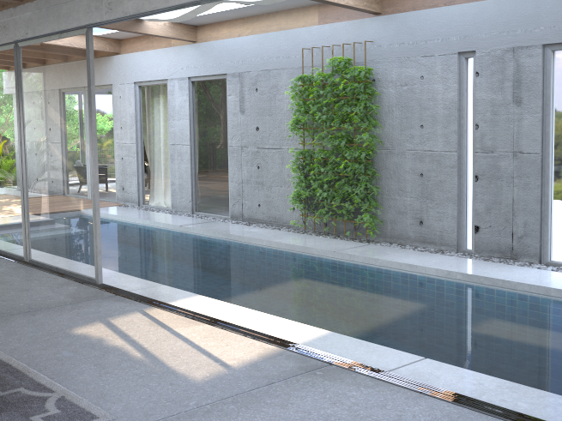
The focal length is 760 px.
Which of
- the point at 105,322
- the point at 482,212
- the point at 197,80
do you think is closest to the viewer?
the point at 105,322

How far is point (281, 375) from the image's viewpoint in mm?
5243

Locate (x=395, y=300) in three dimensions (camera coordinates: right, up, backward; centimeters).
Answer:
(112, -88, -757)

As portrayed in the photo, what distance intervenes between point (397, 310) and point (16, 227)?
513 centimetres

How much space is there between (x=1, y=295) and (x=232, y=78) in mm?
6135

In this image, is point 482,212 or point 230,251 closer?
point 482,212

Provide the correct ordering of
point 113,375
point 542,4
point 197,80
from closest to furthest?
point 113,375 < point 542,4 < point 197,80

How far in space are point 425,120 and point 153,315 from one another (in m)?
4.73

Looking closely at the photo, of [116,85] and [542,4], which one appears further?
[116,85]

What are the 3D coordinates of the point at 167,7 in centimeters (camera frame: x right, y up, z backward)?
(-99, 178, -655)

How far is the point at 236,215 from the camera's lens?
12.9 meters

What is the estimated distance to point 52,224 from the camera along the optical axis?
29.0 ft

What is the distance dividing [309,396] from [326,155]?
6.29m

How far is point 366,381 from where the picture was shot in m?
5.14

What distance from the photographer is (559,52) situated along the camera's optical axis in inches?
335

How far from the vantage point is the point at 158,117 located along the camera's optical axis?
14442 millimetres

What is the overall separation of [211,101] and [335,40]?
10.3 feet

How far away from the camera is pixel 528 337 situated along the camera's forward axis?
631 centimetres

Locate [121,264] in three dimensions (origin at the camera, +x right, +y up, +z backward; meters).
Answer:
(-2.02, -0.68, -9.56)

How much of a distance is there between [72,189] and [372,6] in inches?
184

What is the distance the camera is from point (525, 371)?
550cm

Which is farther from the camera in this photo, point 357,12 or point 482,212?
point 357,12

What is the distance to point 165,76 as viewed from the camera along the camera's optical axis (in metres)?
14.0
